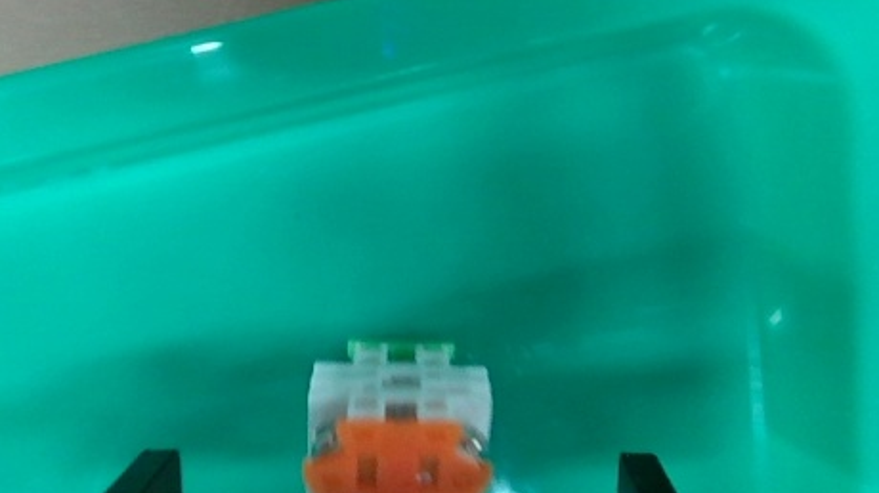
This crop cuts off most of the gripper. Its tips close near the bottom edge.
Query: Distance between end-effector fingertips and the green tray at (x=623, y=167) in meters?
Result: 0.083 metres.
